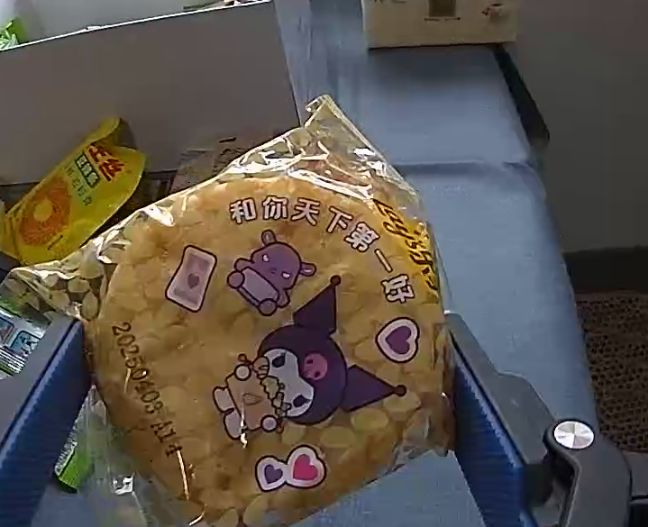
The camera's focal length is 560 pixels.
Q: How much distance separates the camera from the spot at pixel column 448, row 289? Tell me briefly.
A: Depth: 29.5 centimetres.
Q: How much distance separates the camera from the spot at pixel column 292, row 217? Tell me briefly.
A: Depth: 11.0 centimetres.
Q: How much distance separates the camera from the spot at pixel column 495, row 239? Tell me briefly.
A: Depth: 31.2 centimetres.
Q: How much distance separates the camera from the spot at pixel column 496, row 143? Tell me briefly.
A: Depth: 36.1 centimetres.
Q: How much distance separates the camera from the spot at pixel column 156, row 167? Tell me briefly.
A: Depth: 37.4 centimetres.
